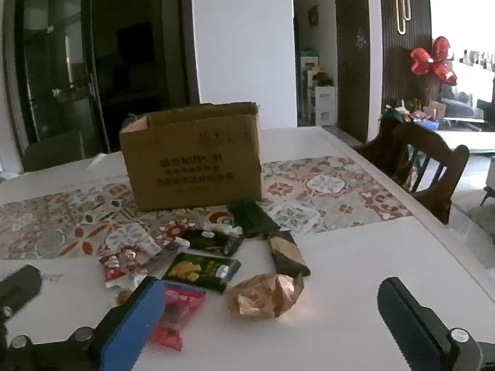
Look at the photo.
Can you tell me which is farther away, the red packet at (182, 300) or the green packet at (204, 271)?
The green packet.
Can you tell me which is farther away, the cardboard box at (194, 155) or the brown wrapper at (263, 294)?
The cardboard box.
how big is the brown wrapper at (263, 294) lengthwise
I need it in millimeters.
Roughly 70 millimeters.
